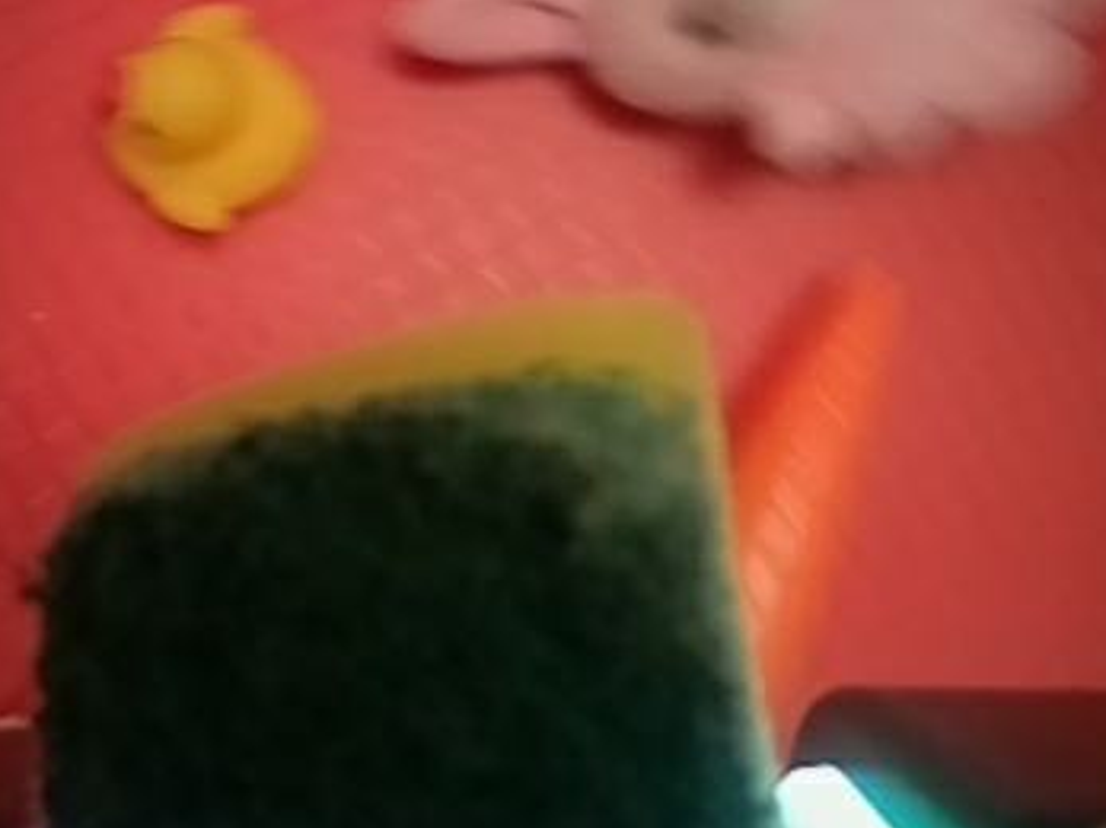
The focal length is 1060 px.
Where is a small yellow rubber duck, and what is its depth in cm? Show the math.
Position in the image: (211, 132)
Edge pixels: (131, 183), (281, 60)
Size in the image = √((281 − 131)² + (183 − 60)²) = 194 px
Actual size ≈ 3.3 cm
Depth = focal length × actual size / size in the image = 1060 × 3.3 / 194 = 18.0 cm
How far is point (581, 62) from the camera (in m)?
0.195
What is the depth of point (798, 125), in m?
0.175
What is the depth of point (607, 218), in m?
0.198
